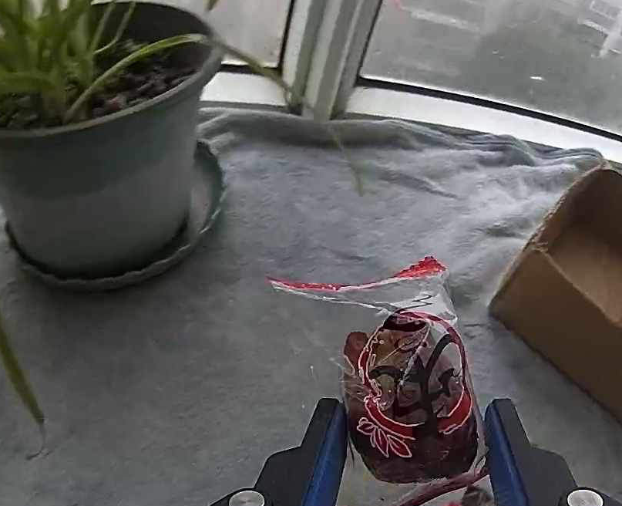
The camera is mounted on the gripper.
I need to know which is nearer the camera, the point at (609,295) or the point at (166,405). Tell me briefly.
The point at (166,405) is in front.
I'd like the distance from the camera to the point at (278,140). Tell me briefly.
Its depth is about 365 mm.
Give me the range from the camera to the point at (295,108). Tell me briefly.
Its depth is about 378 mm.
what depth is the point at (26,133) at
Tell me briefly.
About 162 mm.
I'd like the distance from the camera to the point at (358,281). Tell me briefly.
Maybe 285 mm.
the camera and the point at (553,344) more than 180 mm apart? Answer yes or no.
Yes
